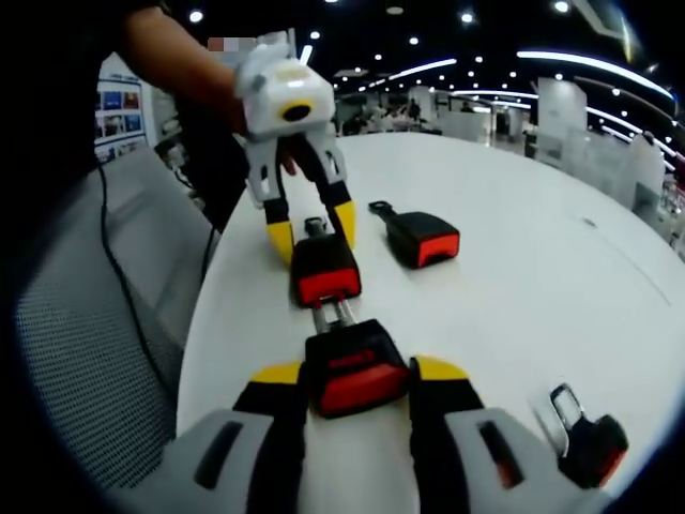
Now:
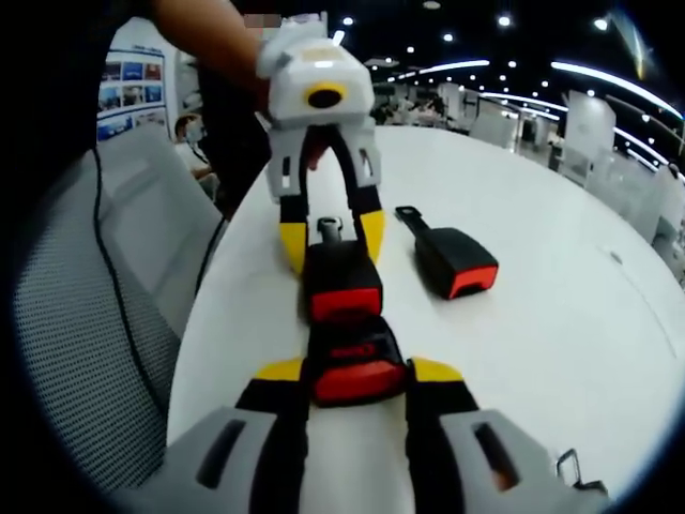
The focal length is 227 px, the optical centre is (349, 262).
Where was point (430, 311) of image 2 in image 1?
[403, 281]
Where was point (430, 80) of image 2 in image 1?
[401, 85]
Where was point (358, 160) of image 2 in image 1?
[325, 161]
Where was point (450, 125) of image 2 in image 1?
[423, 128]
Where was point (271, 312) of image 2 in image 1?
[264, 297]
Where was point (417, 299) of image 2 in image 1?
[392, 273]
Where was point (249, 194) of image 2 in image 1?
[236, 208]
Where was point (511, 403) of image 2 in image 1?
[491, 349]
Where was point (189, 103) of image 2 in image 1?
[168, 130]
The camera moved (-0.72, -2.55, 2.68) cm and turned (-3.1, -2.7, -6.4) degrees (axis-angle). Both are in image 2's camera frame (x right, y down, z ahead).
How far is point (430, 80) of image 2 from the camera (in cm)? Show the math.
Same point in image 1: (401, 85)
Lens distortion: too large to triangulate
Depth ≈ 405.3 cm
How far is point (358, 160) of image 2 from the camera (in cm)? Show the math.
Same point in image 1: (325, 161)
Lens distortion: too large to triangulate
Depth ≈ 17.4 cm
